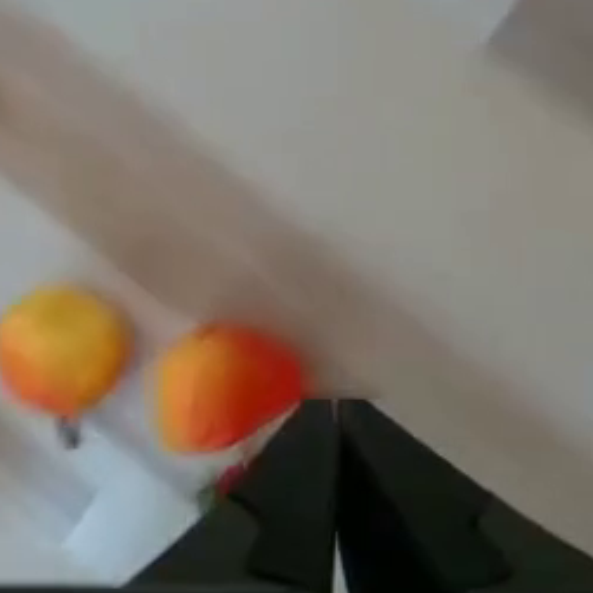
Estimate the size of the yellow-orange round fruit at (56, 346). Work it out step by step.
Actual size ≈ 3.1 cm
Endpoints: (2, 314), (116, 382)
Apparent size = √((116 - 2)² + (382 - 314)²) = 133 px
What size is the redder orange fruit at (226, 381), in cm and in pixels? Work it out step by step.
Actual size ≈ 3.6 cm
Endpoints: (155, 417), (293, 348)
Apparent size = √((293 - 155)² + (417 - 348)²) = 154 px
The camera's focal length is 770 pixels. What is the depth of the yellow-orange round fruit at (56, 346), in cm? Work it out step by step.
Distance = focal length · actual size / apparent size = 770 · 3.1 / 133 = 17.9 cm
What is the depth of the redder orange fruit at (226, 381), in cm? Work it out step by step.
Distance = focal length · actual size / apparent size = 770 · 3.6 / 154 = 18.0 cm
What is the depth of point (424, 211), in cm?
16.4
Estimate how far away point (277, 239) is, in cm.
17.7
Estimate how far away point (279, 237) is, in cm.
17.7
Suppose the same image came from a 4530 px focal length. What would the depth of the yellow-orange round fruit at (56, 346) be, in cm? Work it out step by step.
Distance = focal length · actual size / apparent size = 4530 · 3.1 / 133 = 105.6 cm
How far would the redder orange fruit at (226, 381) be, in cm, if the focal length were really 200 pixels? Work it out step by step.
Distance = focal length · actual size / apparent size = 200 · 3.6 / 154 = 4.7 cm
